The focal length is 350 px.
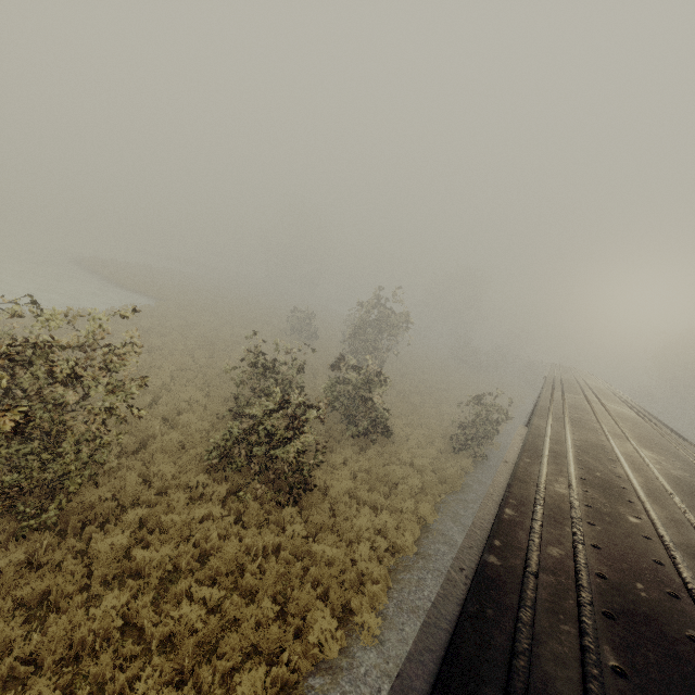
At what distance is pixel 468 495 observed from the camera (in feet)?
42.4

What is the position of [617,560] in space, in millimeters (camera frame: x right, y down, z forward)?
(1626, 1286, 2094)

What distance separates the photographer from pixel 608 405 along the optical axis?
8.70 metres

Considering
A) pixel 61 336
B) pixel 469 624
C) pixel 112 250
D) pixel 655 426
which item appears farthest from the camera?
pixel 112 250

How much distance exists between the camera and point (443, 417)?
21.8 m

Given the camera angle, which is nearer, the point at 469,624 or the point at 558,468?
the point at 469,624

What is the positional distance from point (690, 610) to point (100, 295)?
32356mm

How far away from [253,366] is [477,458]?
11.7 meters

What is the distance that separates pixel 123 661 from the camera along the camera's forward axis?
5.48m

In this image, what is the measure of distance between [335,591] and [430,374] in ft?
92.2

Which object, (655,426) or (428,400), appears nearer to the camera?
(655,426)

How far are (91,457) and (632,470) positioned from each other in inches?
357

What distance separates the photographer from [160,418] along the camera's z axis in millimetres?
11367

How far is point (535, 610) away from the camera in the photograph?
1.61 metres

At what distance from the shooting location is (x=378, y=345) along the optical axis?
22.4 m

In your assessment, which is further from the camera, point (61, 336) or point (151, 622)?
point (61, 336)

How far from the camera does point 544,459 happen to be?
3658 millimetres

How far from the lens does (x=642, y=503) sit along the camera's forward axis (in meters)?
2.98

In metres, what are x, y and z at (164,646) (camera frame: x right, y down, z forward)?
(-3.08, 5.03, 5.85)

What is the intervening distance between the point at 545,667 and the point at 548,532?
112 cm

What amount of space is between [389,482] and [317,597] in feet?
18.3

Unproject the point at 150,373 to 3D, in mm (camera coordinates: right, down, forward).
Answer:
(-8224, 1065, 14500)

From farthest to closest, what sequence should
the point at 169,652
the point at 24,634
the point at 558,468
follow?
the point at 169,652, the point at 24,634, the point at 558,468
